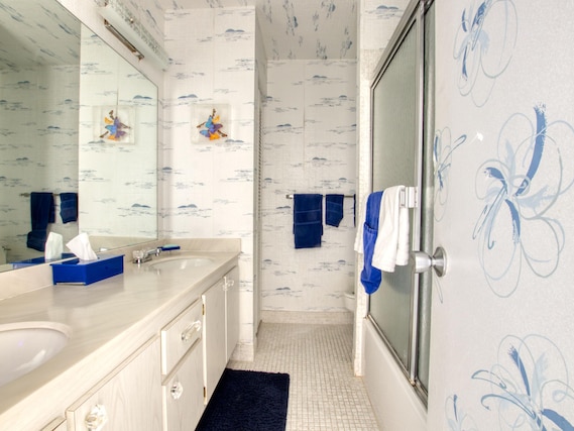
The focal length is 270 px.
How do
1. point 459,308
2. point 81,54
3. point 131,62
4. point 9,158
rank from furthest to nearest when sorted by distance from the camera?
point 131,62 > point 81,54 > point 9,158 > point 459,308

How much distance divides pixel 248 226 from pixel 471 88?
1.71 meters

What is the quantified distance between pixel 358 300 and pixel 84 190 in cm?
165

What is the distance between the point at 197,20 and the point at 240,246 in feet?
5.66

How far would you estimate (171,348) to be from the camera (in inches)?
37.7

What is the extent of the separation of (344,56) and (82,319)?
2.92 metres

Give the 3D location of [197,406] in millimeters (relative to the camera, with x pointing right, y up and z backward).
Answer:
(-386, -822, -1178)

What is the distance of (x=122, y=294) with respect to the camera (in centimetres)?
95

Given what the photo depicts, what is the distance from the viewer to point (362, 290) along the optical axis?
1807 millimetres

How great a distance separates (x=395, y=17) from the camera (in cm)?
176

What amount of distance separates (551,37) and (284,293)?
268 cm

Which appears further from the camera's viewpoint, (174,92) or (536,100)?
(174,92)

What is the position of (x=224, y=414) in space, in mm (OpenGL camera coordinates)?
(-337, -1073, -1473)

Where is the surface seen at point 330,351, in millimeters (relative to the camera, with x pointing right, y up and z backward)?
(347, -1087, -2167)

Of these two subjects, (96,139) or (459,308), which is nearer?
(459,308)

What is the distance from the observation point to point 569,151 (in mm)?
306

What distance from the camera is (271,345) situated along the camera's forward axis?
2.26 meters

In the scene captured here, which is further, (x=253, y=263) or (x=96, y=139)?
(x=253, y=263)

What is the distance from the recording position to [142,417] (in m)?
0.78

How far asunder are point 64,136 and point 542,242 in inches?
59.7

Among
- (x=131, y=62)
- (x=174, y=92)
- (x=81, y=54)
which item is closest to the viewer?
(x=81, y=54)

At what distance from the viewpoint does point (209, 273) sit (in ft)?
4.32

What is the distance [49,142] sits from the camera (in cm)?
106
